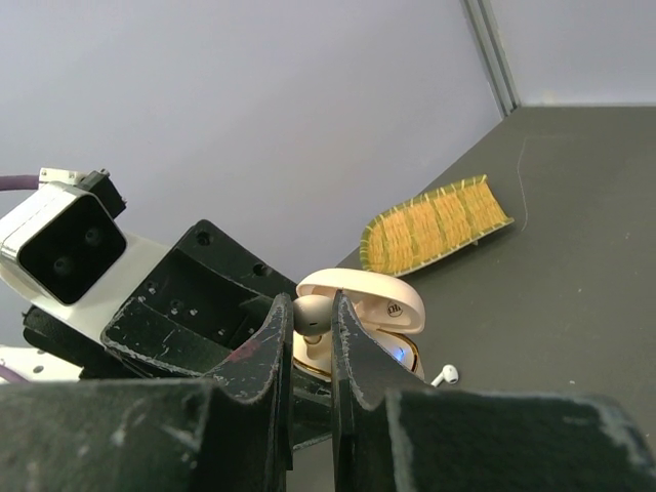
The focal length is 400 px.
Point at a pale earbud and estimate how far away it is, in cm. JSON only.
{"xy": [313, 310], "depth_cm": 14.2}
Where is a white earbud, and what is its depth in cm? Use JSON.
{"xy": [449, 373], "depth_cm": 41.4}
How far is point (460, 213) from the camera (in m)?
0.58
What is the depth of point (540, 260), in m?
0.47
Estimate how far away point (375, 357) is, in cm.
9.0
